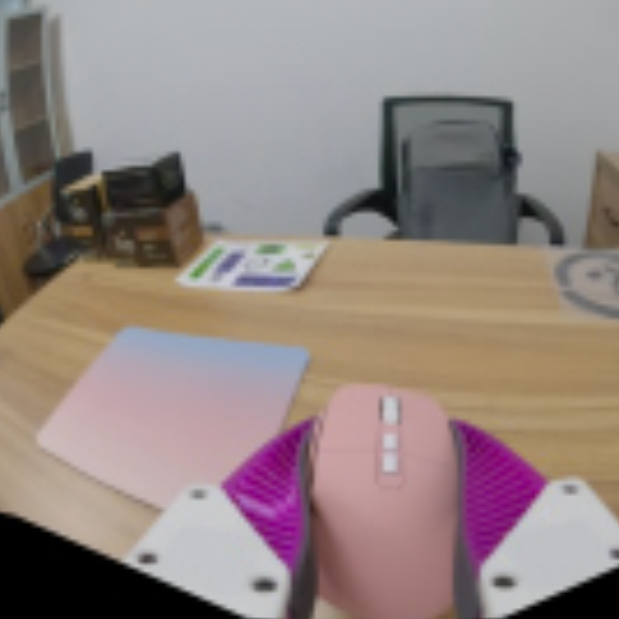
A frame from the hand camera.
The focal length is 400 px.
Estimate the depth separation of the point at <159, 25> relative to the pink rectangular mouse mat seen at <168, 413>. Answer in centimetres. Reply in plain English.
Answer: The point at <159, 25> is farther from the camera than the pink rectangular mouse mat seen at <168, 413> by 118.2cm.
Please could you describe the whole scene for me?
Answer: This looks like an office with a light wooden desk in front of a plain pale wall. On the desk are a pink and blue mat, a printed sheet with green and purple shapes, and some dark and brown boxes, while a gripper holds a pink mouse in the foreground. A dark office chair with a grey item resting against its back stands behind the desk.
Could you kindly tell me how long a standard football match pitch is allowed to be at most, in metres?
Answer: 120 metres
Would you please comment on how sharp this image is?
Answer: The image is rather blurry and low in resolution, especially in the background.
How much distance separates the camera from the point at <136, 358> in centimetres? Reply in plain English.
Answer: Along the camera's viewing axis, the point at <136, 358> is 44.0cm out.
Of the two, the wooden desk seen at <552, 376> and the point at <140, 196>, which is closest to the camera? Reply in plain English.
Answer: Between the wooden desk seen at <552, 376> and the point at <140, 196>, the lens is nearest to the wooden desk seen at <552, 376>.
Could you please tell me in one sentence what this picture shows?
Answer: A gripper with purple ribbed fingers holds a pink computer mouse over a wooden desk, with a pink and blue mat nearby and an office chair behind the desk.
